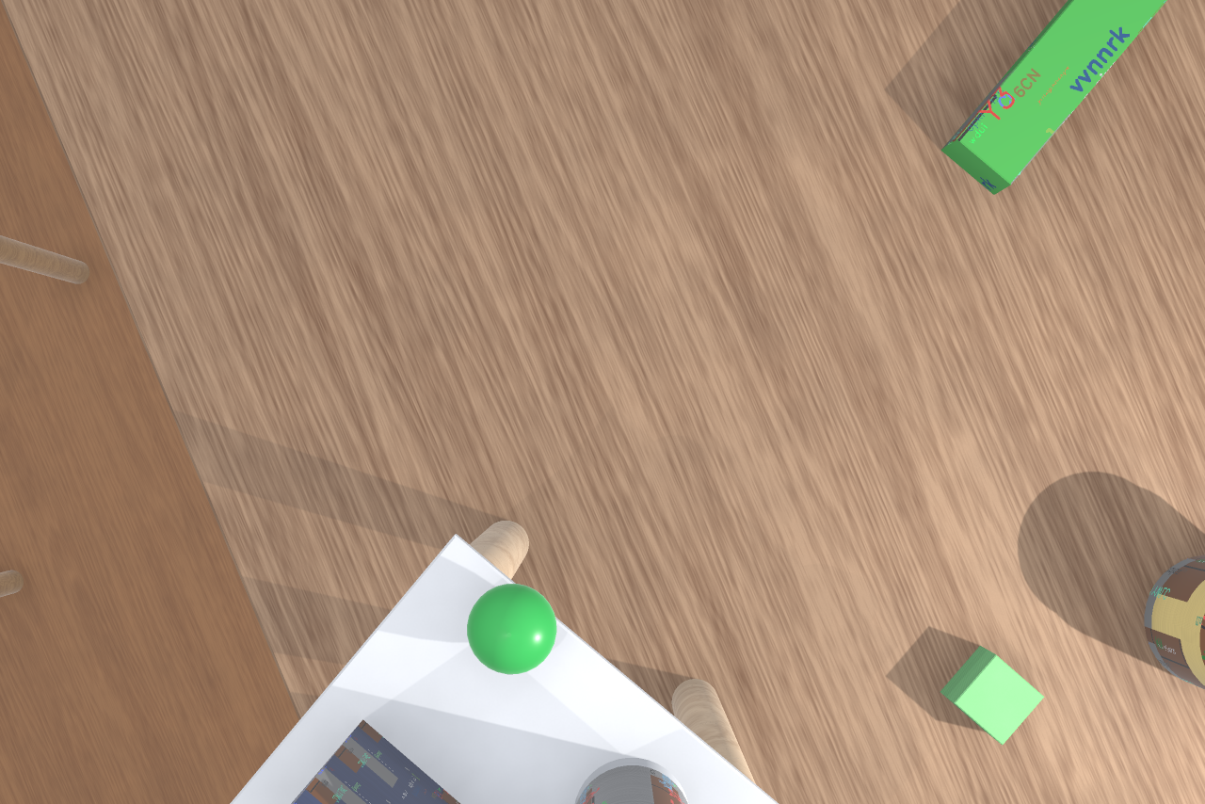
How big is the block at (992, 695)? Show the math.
Physical span ~ 4.7 cm
Opposite edges: (961, 668), (1022, 721)
Apparent span = sqrt((1022 - 961)**2 + (721 - 668)**2) = 81 px
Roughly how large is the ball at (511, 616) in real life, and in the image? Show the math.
Physical span ~ 3.6 cm
Opposite edges: (511, 584), (511, 673)
Apparent span = 673 - 584 = 89 px
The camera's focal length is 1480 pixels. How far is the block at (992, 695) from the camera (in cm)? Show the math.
Distance = focal length * physical span / apparent span = 1480 * 4.7 / 81 = 85.9 cm
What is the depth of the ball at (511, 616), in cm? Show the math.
Distance = focal length * physical span / apparent span = 1480 * 3.6 / 89 = 59.9 cm
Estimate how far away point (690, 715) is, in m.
0.828
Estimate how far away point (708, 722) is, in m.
0.792
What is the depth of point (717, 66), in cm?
93.6
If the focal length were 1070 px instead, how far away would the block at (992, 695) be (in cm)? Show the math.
Distance = focal length * physical span / apparent span = 1070 * 4.7 / 81 = 62.1 cm
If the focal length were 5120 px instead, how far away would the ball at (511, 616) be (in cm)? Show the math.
Distance = focal length * physical span / apparent span = 5120 * 3.6 / 89 = 207.1 cm
